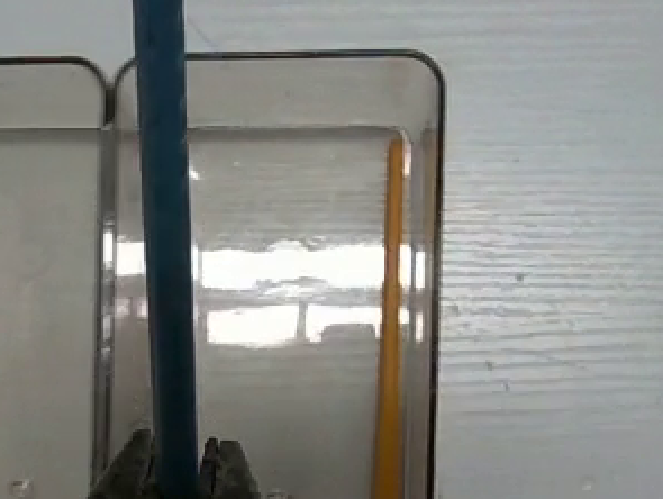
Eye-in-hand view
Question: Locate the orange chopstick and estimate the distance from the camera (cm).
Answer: (x=387, y=374), 26 cm

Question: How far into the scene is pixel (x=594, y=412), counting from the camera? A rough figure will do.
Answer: 26 cm

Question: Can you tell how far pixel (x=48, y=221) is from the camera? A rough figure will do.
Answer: 27 cm

